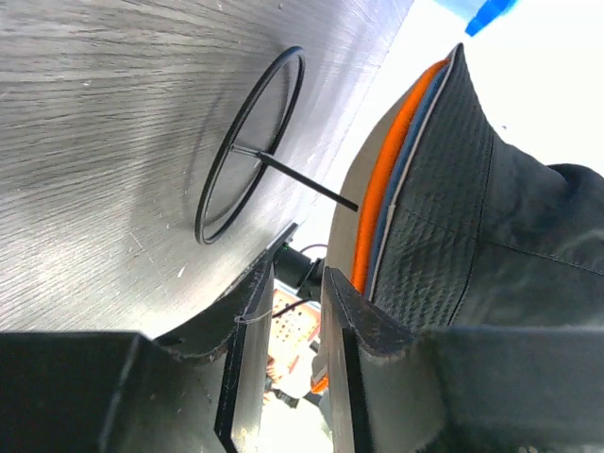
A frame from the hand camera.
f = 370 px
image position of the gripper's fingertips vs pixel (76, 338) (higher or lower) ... higher
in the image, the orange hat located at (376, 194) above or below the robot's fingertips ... above
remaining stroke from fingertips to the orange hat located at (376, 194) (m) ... 0.045
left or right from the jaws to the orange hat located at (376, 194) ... right
